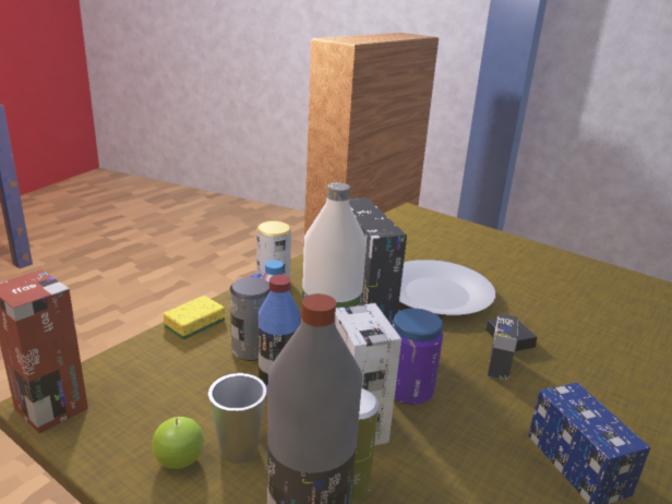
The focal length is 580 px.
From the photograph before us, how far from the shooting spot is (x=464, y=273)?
1.228m

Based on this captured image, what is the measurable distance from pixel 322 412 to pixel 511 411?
0.456 metres

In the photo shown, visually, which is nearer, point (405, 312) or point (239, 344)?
point (405, 312)

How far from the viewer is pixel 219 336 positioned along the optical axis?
100.0 centimetres

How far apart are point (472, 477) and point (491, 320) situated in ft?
1.182

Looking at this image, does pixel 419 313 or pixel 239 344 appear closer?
pixel 419 313

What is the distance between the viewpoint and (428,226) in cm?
149.0

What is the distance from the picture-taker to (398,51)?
2.022 m

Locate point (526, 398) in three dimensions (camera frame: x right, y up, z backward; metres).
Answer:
(0.292, -0.225, -0.894)

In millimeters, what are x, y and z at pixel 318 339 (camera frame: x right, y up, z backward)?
(-16, -76, -510)

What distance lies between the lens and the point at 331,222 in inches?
31.03

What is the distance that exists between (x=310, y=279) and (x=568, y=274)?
722 millimetres

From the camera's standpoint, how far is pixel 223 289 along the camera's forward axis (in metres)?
2.914

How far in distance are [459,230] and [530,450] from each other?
29.66 inches

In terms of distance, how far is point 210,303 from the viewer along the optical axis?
1040 mm

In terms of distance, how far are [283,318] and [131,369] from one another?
0.273 m

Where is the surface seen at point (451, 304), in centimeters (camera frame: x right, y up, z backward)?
(22.3, -10.3, -113.0)

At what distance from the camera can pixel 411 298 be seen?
1145 mm

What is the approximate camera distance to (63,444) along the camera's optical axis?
2.503 ft

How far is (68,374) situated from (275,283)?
29.8 cm
